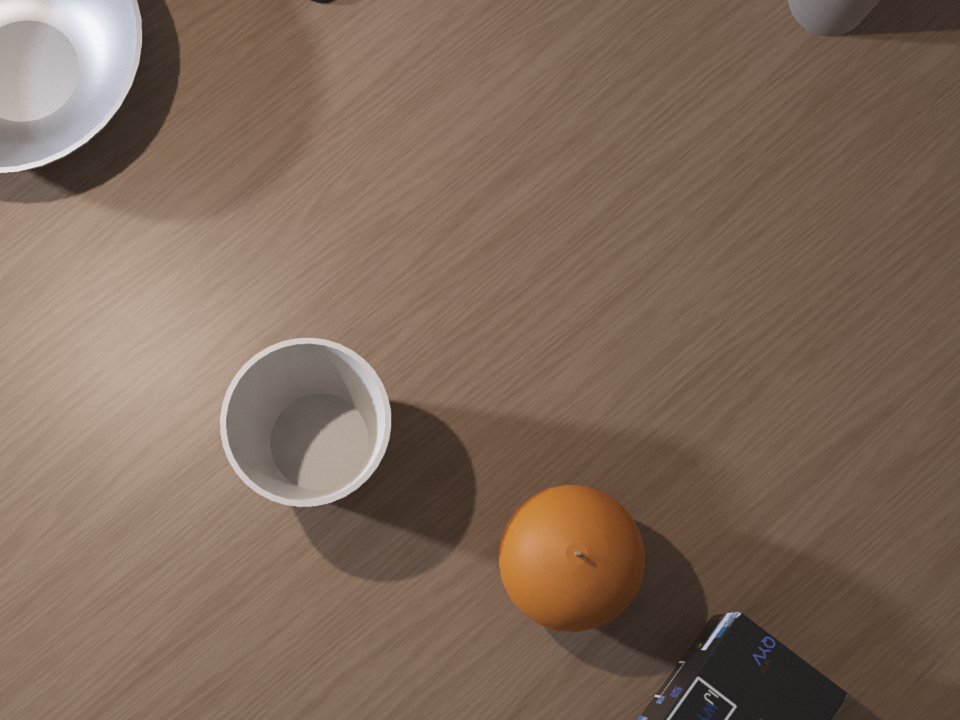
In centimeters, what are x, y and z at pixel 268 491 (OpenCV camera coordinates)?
(-10.6, 6.6, 71.0)

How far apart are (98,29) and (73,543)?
0.976 feet

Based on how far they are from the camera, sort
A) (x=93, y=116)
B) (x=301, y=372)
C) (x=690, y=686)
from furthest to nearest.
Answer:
(x=93, y=116) → (x=301, y=372) → (x=690, y=686)

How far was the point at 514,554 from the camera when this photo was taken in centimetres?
72.3

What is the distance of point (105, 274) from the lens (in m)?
0.808

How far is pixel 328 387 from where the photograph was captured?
0.782m

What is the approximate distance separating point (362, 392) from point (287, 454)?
2.49 inches

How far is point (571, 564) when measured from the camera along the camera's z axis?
2.328 feet

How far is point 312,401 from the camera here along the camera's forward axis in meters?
0.791

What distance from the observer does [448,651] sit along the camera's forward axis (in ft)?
2.524

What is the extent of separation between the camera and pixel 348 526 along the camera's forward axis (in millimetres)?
782

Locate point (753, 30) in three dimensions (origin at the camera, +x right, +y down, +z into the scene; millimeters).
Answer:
(163, -196, 844)

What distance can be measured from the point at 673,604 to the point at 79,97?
17.57 inches

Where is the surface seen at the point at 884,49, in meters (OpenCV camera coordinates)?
(0.241, -0.185, 0.843)

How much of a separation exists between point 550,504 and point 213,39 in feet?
1.133

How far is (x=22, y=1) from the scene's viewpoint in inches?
32.83

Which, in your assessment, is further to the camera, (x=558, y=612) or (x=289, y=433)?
(x=289, y=433)

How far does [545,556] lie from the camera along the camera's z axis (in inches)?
28.04

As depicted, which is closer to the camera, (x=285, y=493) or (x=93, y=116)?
(x=285, y=493)

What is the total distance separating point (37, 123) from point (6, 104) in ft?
0.072

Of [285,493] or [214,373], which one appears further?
[214,373]

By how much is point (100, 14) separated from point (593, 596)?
1.437 ft

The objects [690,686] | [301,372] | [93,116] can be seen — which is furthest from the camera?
[93,116]
